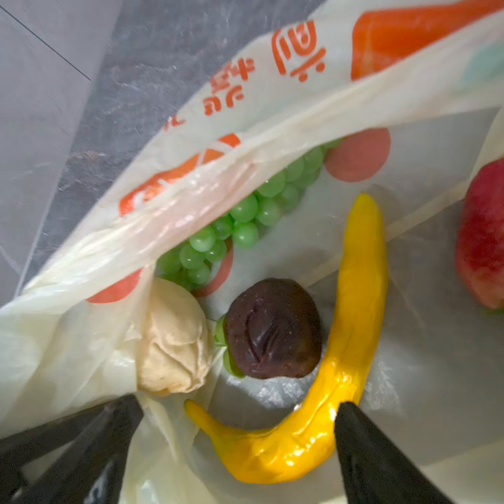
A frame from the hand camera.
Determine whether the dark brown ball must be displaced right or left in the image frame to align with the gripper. left
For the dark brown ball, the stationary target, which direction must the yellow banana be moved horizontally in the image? left
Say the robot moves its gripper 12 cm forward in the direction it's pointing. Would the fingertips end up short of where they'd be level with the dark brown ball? no
